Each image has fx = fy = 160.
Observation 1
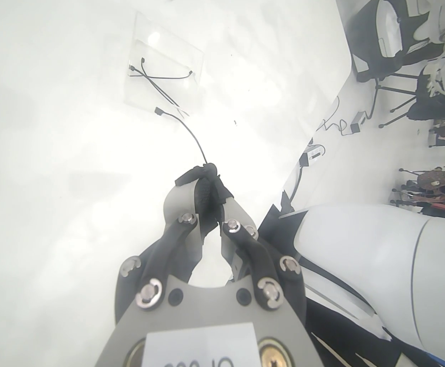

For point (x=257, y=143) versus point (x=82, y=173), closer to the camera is point (x=82, y=173).
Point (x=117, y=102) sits 215 mm from the camera.
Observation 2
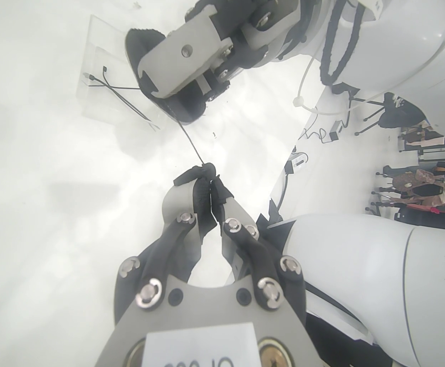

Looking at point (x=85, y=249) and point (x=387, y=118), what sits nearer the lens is point (x=85, y=249).
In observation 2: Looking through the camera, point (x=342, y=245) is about 327 mm away.
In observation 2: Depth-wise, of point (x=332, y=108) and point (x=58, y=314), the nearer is point (x=58, y=314).
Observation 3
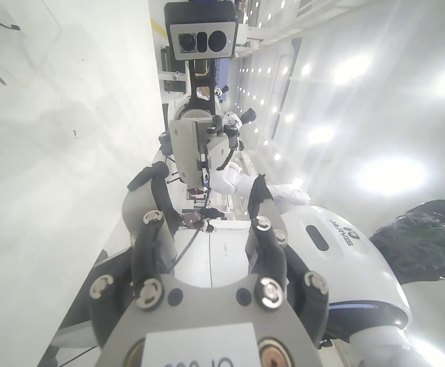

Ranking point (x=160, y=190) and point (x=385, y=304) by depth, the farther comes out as point (x=385, y=304).
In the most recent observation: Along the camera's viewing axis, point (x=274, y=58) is 5641 mm out.
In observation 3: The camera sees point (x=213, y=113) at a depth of 240 mm.
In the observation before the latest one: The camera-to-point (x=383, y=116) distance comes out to 2374 mm.
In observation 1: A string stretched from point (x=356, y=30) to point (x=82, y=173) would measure 2521 mm.
